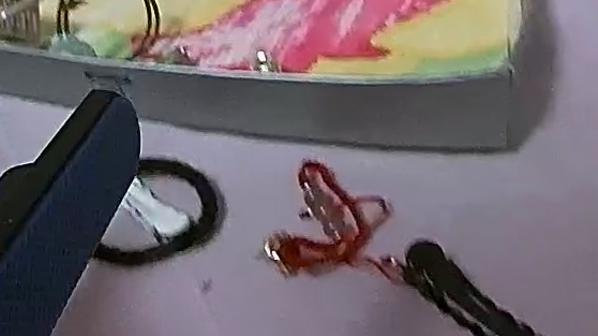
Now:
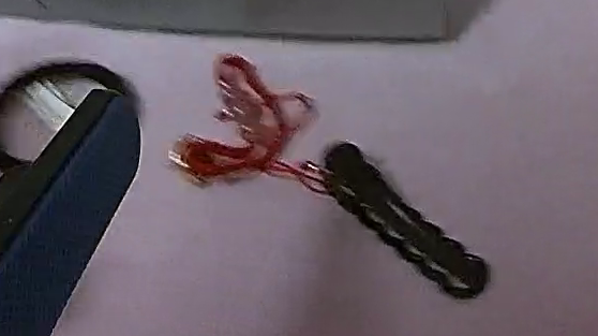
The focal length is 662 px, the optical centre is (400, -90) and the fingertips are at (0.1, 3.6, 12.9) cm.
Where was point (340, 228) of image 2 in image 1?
[416, 313]
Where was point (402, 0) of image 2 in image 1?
[465, 115]
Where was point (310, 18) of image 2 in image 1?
[381, 129]
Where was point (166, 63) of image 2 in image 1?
[251, 165]
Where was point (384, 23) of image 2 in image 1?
[449, 135]
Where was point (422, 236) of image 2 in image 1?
[495, 320]
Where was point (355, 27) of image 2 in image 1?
[422, 138]
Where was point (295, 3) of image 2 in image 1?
[367, 116]
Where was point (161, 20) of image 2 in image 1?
[241, 125]
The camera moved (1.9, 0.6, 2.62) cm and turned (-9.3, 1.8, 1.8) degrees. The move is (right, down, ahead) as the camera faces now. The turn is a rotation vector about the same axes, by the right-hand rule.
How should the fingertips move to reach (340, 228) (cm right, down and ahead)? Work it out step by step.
In image 1: (416, 313)
Lens distortion: too large to triangulate
Depth ≈ 16.1 cm
Right of the camera ≈ -1.6 cm
Down from the camera ≈ 8.5 cm
From the fingertips = (right, down, depth) − fingertips = (-1.6, 8.5, 16.1) − (0.1, 3.6, 12.9) = (-1.7, 4.9, 3.2) cm
Between the fingers? no
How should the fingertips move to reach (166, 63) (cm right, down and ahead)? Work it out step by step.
In image 1: (251, 165)
Lens distortion: noticeable, but triangulation still works here
Without the rotation = (251, 165) rotated by (9.3, -1.8, -1.8) degrees = (243, 54)
Disparity in x = 243 − 166 = 77 px
Pixels from centre = 243 − 400 = -157 px
Depth = (focal length × move right − pixels from centre × move ahead) ÷ disparity = (662 × 1.9 − (-157) × 2.62) ÷ 77 = (1257.8 − (-411.34)) ÷ 77 = 1669.14 ÷ 77 = 21.7 cm
Right of the camera ≈ -8.2 cm
Down from the camera ≈ 5.4 cm
From the fingertips = (right, down, depth) − fingertips = (-8.2, 5.4, 21.7) − (0.1, 3.6, 12.9) = (-8.3, 1.8, 8.8) cm
Between the fingers? no
